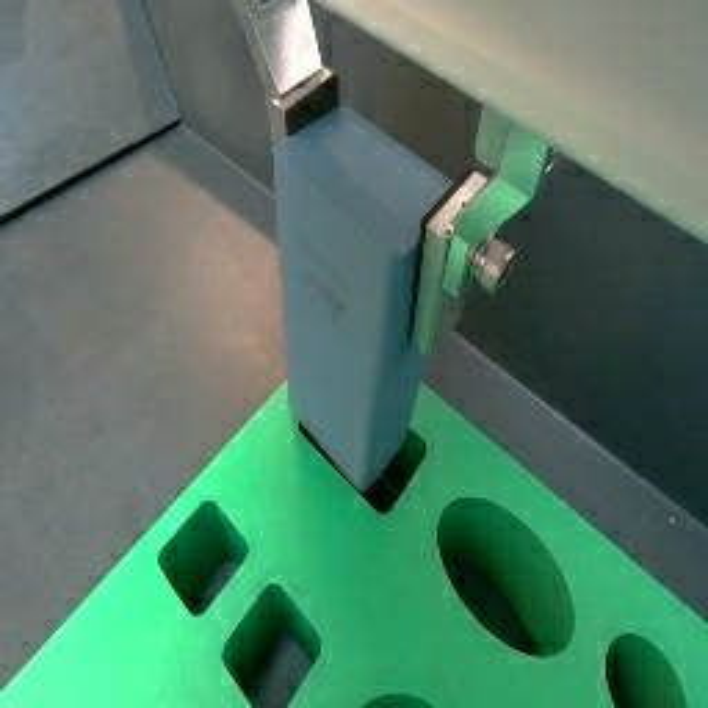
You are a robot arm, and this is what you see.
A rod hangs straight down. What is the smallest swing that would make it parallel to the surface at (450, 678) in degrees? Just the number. 88
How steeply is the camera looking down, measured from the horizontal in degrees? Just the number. 49
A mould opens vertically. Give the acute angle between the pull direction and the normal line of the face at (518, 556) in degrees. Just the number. 88
